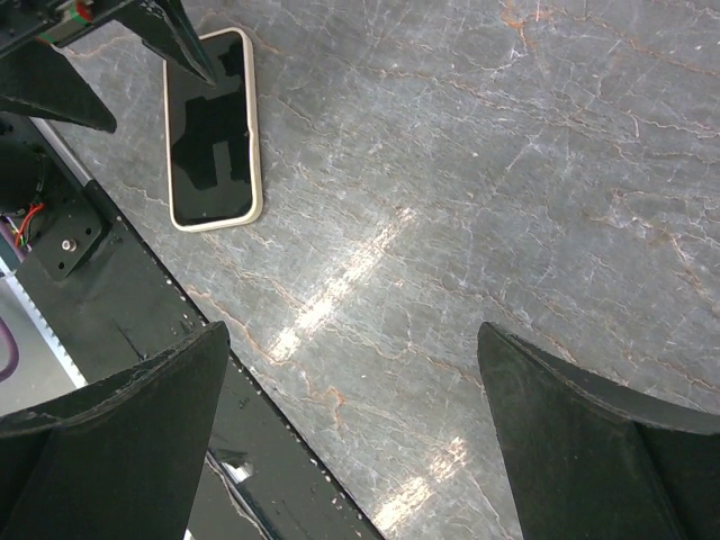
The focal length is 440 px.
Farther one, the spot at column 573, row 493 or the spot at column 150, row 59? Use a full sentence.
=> Of the spot at column 573, row 493 and the spot at column 150, row 59, the more remote from the camera is the spot at column 150, row 59.
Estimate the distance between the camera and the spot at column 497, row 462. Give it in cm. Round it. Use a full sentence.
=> The range from the camera to the spot at column 497, row 462 is 27 centimeters.
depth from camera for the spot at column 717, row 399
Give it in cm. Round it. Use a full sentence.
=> From where the picture was taken, the spot at column 717, row 399 is about 24 centimeters away.
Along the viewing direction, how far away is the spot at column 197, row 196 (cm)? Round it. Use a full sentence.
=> The picture puts the spot at column 197, row 196 at a depth of 33 centimeters.
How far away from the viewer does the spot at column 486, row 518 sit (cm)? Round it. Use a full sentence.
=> Along the camera's viewing axis, the spot at column 486, row 518 is 27 centimeters out.
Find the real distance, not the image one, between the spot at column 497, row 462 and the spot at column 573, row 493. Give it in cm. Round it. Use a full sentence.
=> The segment joining the spot at column 497, row 462 and the spot at column 573, row 493 has a length of 20 centimeters.
